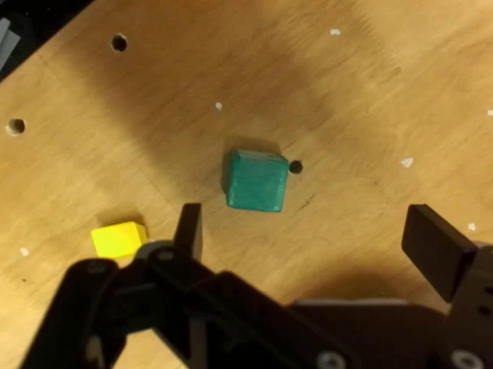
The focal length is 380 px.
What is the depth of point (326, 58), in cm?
23.1
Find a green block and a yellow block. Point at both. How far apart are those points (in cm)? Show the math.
Green block: at (257, 175), depth ≈ 22.1 cm
Yellow block: at (120, 239), depth ≈ 23.2 cm
Gap in the image plane ≈ 9.2 cm
Depth gap = 23.2 - 22.1 = 1.1 cm
Distance = sqrt(gap in the image plane^2 + depth gap^2) = sqrt(9.2^2 + 1.1^2) = 9.3 cm
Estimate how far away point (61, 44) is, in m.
0.218
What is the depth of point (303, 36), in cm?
22.7
